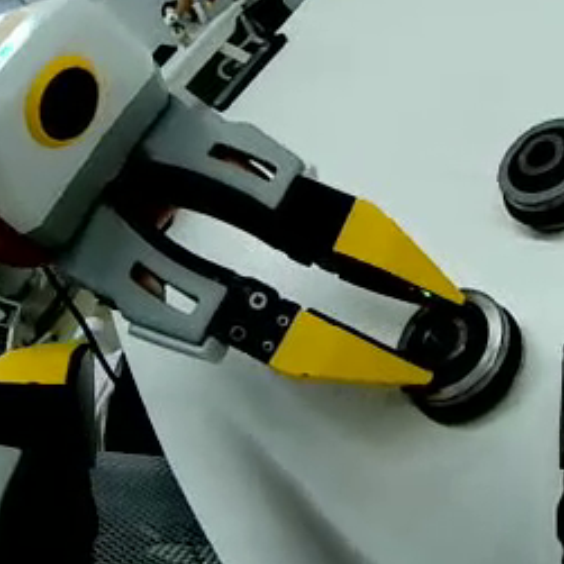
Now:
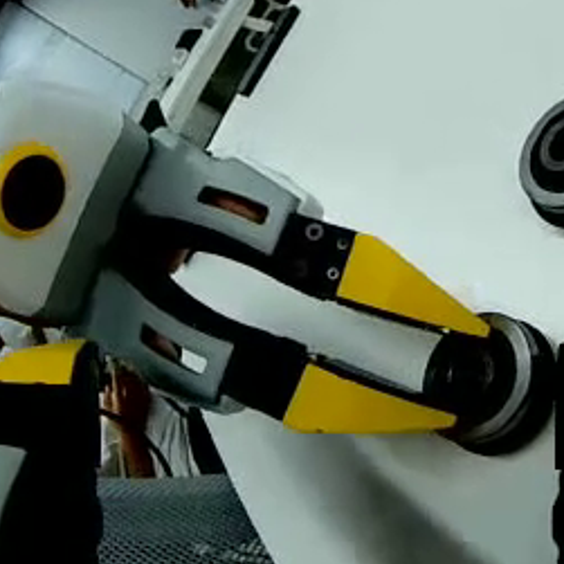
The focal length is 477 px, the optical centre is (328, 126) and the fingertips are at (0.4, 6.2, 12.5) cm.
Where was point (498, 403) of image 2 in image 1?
[463, 370]
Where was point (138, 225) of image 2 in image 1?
[142, 172]
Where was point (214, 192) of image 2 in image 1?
[225, 149]
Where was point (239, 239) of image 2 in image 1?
[245, 191]
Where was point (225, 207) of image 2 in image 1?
[234, 163]
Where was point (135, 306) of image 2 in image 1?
[129, 245]
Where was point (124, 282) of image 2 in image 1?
[121, 221]
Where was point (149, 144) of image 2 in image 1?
[167, 98]
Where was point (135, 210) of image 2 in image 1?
[144, 156]
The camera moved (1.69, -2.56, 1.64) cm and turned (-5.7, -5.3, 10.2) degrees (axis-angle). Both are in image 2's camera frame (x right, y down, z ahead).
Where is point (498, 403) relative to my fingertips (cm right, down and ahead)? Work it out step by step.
Match in image 1: (463, 370)
Lens distortion: too large to triangulate
Depth by eye: about 10.6 cm
Right of the camera: about 4.5 cm
Down from the camera: about 7.4 cm
Offset = (right, down, depth) - fingertips = (4.5, 7.4, 10.6) - (0.4, 6.2, 12.5) = (4.1, 1.2, -1.9) cm
Is that point where the fingertips would close? maybe
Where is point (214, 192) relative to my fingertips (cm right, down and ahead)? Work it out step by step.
Match in image 1: (225, 149)
Lens distortion: small
Without the rotation = (225, 149) rotated by (5.7, 5.3, -10.2) degrees = (272, 115)
Shift in y = 115 - 192 = -77 px
Pixels from centre = 115 - 126 = -11 px
Depth = (focal length * move down - pixels from centre * move ahead) / shift = (477 * (-2.56) - (-11) * 1.64) / (-77) = (-1221.12 - (-18.04)) / (-77) = -1203.08 / (-77) = 15.6 cm
Right of the camera = (x - centre x) * depth / focal length = (214 - 328) * 15.6 / 477 = -3.7 cm
Down from the camera = (y - centre y) * depth / focal length = (192 - 126) * 15.6 / 477 = 2.2 cm
Offset = (right, down, depth) - fingertips = (-3.7, 2.2, 15.6) - (0.4, 6.2, 12.5) = (-4.1, -4.0, 3.1) cm
Is that point where the fingertips would close? no
